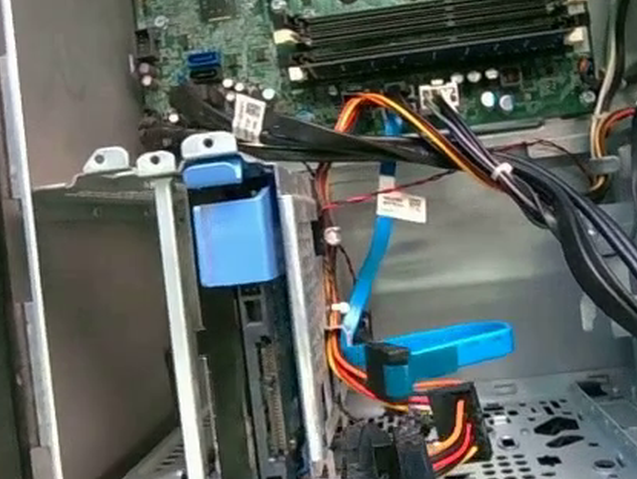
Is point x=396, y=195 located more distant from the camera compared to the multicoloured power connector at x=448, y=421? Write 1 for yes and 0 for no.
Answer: 1
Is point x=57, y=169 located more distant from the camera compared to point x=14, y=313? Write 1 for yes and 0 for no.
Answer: 1
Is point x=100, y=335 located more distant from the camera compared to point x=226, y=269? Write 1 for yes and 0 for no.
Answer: 1
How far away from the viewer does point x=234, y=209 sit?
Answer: 7.5 in
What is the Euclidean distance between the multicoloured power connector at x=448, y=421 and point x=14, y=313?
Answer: 5.4 in
